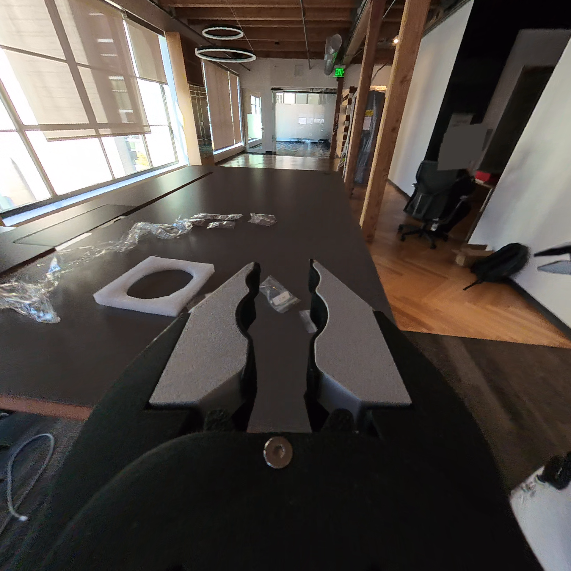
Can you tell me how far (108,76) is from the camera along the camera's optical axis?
3924 millimetres

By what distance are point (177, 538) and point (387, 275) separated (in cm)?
282.5

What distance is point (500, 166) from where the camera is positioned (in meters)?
4.525

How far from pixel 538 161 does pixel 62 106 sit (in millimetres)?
5767

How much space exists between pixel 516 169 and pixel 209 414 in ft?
12.261

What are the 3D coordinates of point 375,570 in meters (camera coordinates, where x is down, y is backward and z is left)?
(0.044, -0.037, -0.014)

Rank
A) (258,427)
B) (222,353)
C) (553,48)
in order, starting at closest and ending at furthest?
(222,353) → (258,427) → (553,48)

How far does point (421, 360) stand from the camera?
74 mm

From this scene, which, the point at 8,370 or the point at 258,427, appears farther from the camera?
the point at 8,370

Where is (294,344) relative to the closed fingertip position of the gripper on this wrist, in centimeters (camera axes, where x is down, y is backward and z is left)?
(8.2, -12.1, -1.1)

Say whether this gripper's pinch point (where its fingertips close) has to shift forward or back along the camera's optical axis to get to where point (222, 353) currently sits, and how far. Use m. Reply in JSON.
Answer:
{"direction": "back", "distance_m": 0.076}

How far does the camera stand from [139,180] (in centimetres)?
462.8

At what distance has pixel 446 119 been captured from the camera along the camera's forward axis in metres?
4.305

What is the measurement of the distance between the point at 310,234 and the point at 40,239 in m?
0.547

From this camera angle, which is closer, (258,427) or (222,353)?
(222,353)

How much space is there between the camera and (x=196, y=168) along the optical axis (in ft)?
3.780

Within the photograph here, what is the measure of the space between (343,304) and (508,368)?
2246 mm

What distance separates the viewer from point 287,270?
406 millimetres

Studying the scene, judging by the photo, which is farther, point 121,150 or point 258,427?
point 121,150

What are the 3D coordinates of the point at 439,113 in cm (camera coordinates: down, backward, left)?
(-307.6, -429.1, -275.7)

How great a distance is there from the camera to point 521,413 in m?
1.403

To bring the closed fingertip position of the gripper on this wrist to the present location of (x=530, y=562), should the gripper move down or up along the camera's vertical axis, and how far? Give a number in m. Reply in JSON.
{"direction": "down", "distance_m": 0.061}

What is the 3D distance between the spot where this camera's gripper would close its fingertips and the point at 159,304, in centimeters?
22.0

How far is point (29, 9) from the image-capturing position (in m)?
2.820

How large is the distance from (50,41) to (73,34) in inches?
16.66

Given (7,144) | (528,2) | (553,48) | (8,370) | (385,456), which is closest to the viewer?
(385,456)

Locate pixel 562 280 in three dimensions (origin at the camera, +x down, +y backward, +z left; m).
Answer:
(-0.044, -2.010, -2.322)
